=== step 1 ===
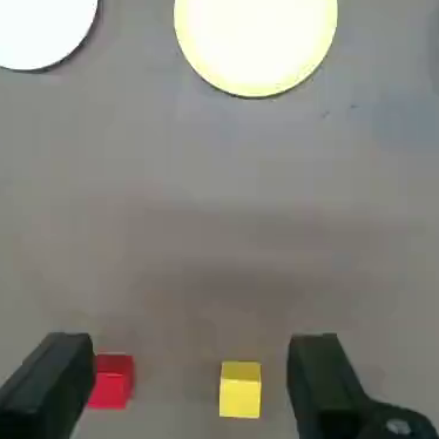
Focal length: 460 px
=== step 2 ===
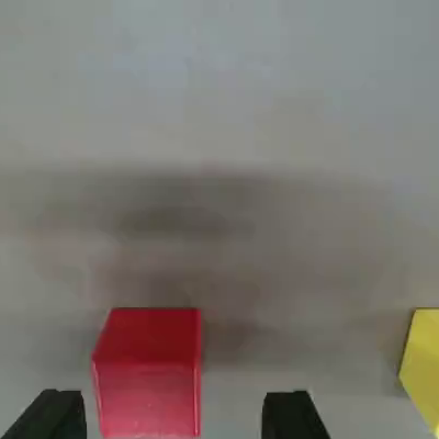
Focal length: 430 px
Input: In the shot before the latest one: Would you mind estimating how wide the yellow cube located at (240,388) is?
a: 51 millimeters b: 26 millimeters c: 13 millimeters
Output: a: 51 millimeters
